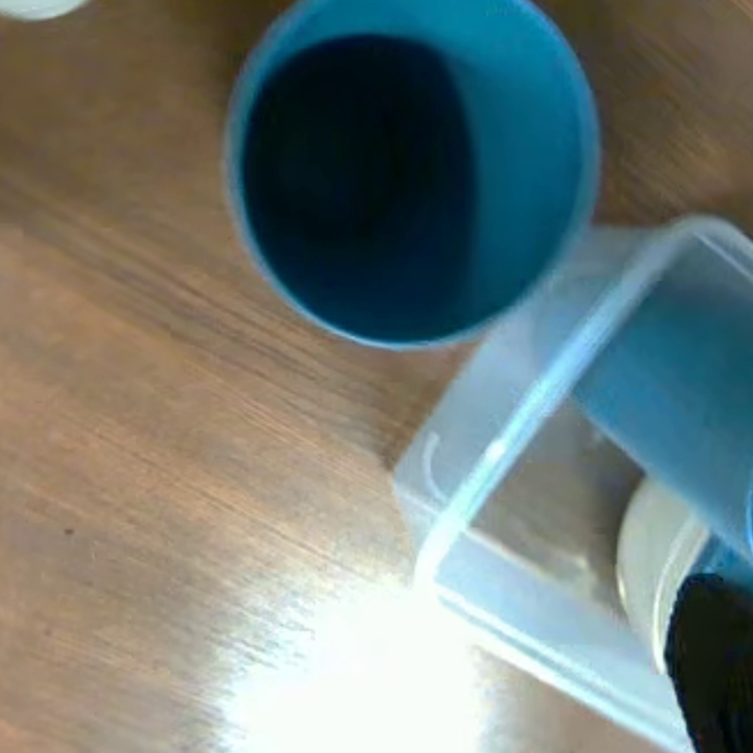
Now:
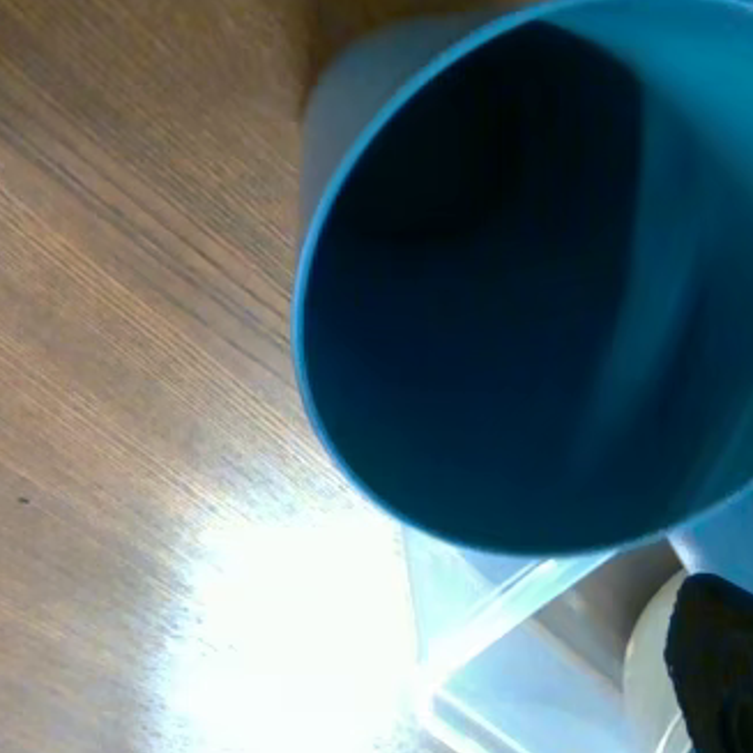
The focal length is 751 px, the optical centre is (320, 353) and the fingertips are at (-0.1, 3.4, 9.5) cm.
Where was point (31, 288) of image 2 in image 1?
[51, 339]
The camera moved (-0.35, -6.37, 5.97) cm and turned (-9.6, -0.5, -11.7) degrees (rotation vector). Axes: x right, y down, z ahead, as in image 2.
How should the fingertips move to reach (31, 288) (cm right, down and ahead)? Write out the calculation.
Match in image 1: (51, 339)
Lens distortion: small
Corrected for the turn = (51, 339) rotated by (9.6, 0.5, 11.7) degrees = (74, 157)
Shift in y = 157 - 288 = -131 px
Pixels from centre = 157 - 353 = -196 px
Depth = (focal length × move down - pixels from centre × move ahead) / shift = (751 × (-6.37) - (-196) × 5.97) / (-131) = (-4783.87 - (-1170.12)) / (-131) = -3613.75 / (-131) = 27.6 cm
Right of the camera = (x - centre x) × depth / focal length = (31 - 320) × 27.6 / 751 = -10.6 cm
Down from the camera = (y - centre y) × depth / focal length = (288 - 353) × 27.6 / 751 = -2.4 cm
From the fingertips = (right, down, depth) - fingertips = (-10.6, -2.4, 27.6) - (-0.1, 3.4, 9.5) = (-10.5, -5.8, 18.1) cm
If I closed now, would that point be between the fingertips? no
